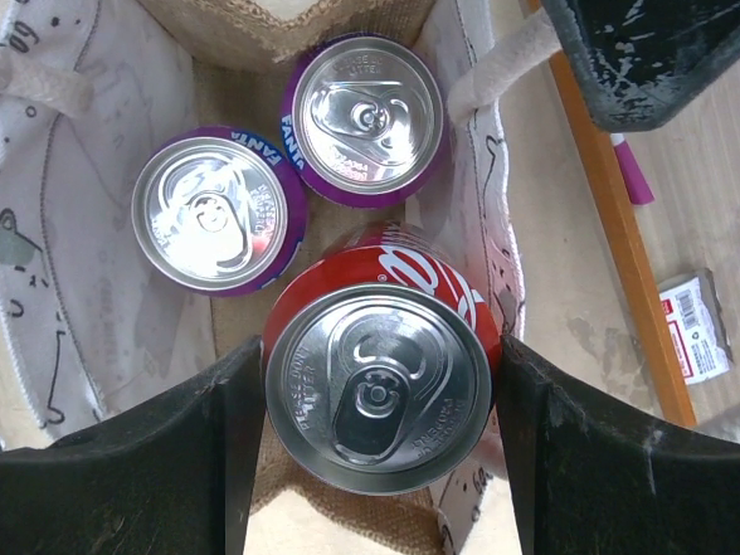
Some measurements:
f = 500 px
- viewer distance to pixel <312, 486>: 6.5 inches.
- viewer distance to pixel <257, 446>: 5.0 inches.
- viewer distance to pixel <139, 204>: 6.9 inches.
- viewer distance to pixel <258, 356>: 5.0 inches.
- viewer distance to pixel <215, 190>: 7.0 inches.
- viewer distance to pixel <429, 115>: 7.0 inches.
